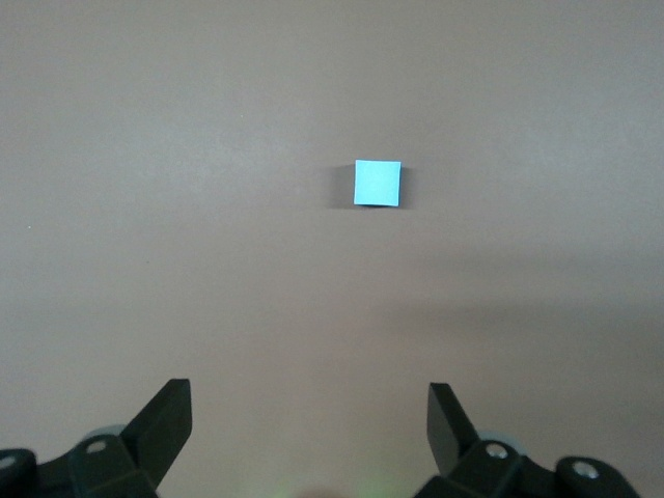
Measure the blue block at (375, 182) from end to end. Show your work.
Real size ≈ 5.9 cm
Opposite edges: (354, 182), (398, 183)
Apparent size = √((398 - 354)² + (183 - 182)²) = 44 px
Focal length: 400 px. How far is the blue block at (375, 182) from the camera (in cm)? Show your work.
Distance = focal length · real size / apparent size = 400 · 5.9 / 44 = 53.6 cm
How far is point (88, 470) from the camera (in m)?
0.098
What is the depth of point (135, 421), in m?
0.119
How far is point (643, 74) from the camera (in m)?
0.573
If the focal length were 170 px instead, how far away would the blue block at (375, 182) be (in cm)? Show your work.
Distance = focal length · real size / apparent size = 170 · 5.9 / 44 = 22.8 cm
